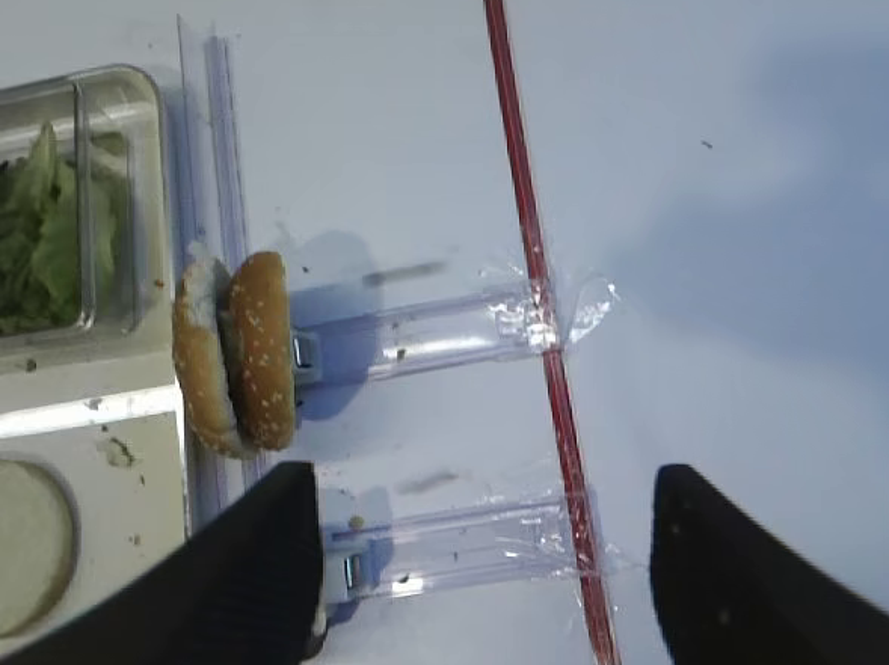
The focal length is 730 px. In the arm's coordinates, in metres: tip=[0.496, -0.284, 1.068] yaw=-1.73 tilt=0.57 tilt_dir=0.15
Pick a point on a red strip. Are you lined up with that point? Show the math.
Red strip: pixel (568, 448)
Spot straight below the gripper: (579, 462)
Offset right in the picture ≈ -0.005 m
Offset up in the picture ≈ 0.007 m
Picture right, in the arm's axes = (cos(yaw), sin(yaw)) = (cos(-1.73), sin(-1.73)) = (-0.159, -0.987)
Picture up, in the arm's axes = (-sin(yaw), cos(yaw)) = (0.987, -0.159)
Move = offset right × picture right + offset up × picture up = -0.005 × (-0.159, -0.987) + 0.007 × (0.987, -0.159) = (0.008, 0.004) m
Target = tip + move = (0.496, -0.284) + (0.008, 0.004) = (0.504, -0.280) m
Length of the move = √(0.008² + 0.004²) = 0.009 m
Lined up (within 0.02 m)? 0.009 < 0.02, so yes
